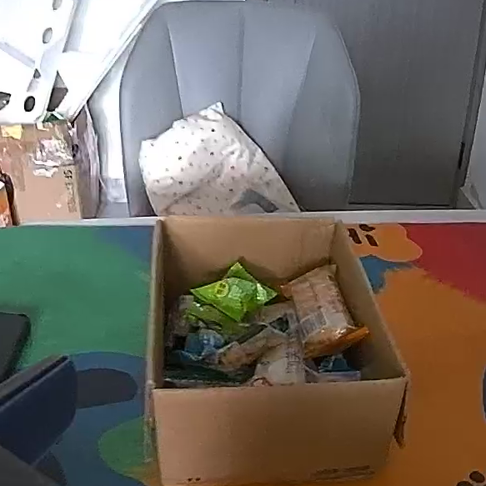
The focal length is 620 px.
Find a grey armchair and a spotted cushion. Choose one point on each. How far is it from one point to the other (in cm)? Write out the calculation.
Grey armchair: at (238, 96), depth ≈ 124.7 cm
Spotted cushion: at (207, 171), depth ≈ 114.6 cm
Gap in the image plane ≈ 16.8 cm
Depth gap = 124.7 − 114.6 = 10.1 cm
Distance = √(gap in the image plane² + depth gap²) = √(16.8² + 10.1²) = 19.6 cm
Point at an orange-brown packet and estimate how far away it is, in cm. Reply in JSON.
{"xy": [323, 313], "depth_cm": 44.7}
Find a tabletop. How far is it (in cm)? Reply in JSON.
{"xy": [464, 322], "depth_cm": 57.2}
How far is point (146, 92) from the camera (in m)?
1.154
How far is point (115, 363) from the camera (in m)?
0.491
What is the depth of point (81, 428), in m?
0.425
